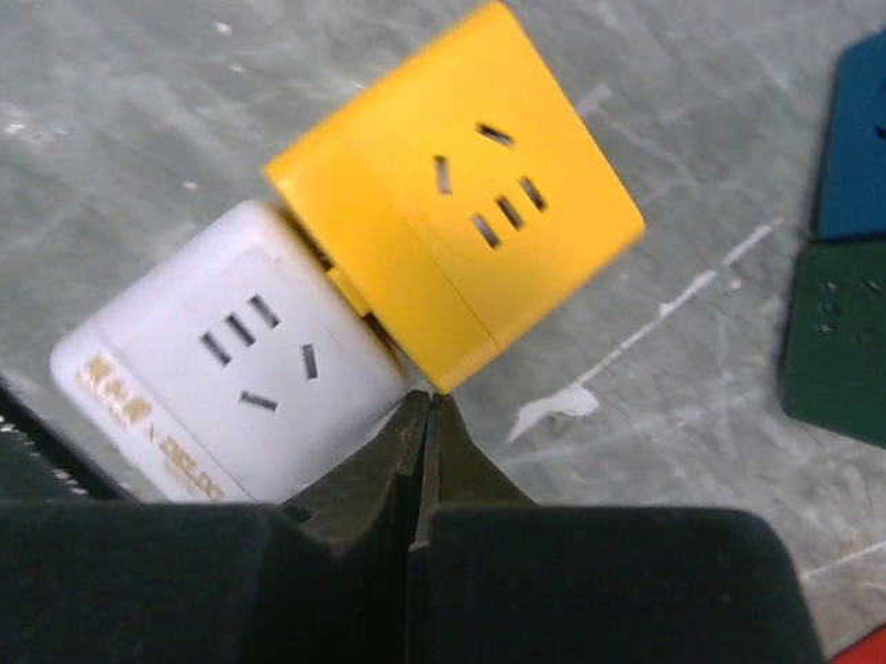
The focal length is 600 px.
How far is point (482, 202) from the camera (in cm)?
12.0
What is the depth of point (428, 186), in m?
0.119
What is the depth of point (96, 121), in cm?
16.7
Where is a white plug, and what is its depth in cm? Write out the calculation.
Position in the image: (227, 370)
Endpoints: (128, 459), (337, 292)
Span in pixels = √((337 - 128)² + (459 - 292)²) = 268 px
Actual span ≈ 5.4 cm
Distance = focal length × actual span / span in pixels = 600 × 5.4 / 268 = 12.1 cm
